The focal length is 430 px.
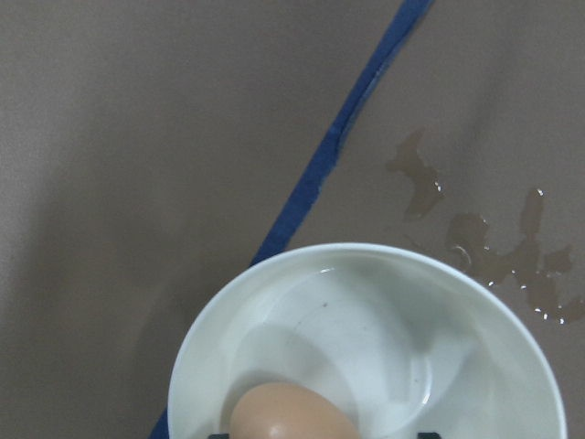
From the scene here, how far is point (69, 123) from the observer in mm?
186

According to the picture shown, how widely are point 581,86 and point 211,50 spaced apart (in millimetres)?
139

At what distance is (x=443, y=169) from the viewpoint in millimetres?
162

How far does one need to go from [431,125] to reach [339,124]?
0.035 m

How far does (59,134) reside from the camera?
18.8cm

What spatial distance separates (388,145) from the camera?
0.165 meters

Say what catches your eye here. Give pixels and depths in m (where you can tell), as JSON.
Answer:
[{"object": "round white bowl", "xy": [366, 250]}, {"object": "wet stain", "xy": [483, 241], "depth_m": 0.163}, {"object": "egg", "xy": [290, 416], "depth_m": 0.155}]

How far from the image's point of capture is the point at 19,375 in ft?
0.673

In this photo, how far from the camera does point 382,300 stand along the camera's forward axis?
0.169m

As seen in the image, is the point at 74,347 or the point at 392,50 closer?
the point at 392,50

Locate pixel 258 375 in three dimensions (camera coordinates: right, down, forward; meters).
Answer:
(-0.014, 0.064, 0.177)

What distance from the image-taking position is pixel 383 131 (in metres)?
0.164

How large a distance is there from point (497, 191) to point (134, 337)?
0.165 meters

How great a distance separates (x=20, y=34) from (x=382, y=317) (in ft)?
0.648

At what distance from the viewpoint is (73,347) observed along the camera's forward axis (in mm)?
198

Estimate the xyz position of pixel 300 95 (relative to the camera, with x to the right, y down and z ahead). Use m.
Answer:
(0.003, -0.050, 0.168)

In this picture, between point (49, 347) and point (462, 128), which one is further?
point (49, 347)

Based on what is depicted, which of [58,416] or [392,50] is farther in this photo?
[58,416]
